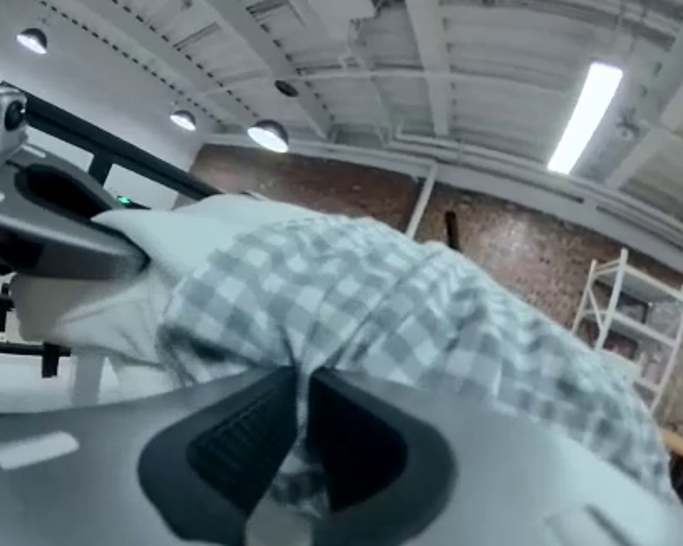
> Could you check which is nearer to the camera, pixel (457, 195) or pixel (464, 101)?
pixel (464, 101)
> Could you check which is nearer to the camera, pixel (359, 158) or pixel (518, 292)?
pixel (518, 292)
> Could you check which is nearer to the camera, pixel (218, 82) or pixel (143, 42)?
pixel (143, 42)
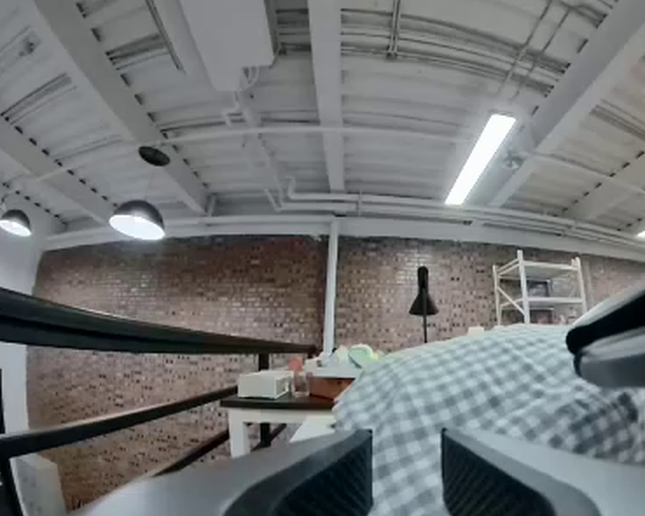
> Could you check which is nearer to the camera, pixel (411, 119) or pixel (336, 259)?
pixel (411, 119)
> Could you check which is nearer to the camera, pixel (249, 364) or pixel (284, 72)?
pixel (284, 72)
